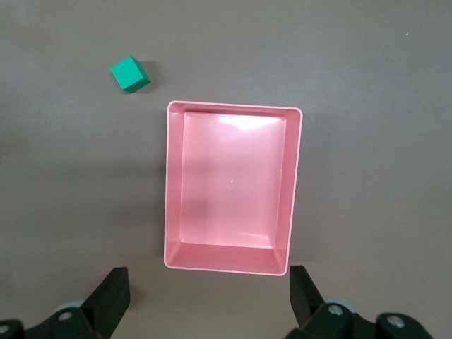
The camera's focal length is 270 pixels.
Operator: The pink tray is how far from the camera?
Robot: around 0.602 m
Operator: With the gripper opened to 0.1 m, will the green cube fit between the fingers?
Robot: yes
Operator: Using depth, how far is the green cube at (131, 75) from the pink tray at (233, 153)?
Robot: around 0.261 m
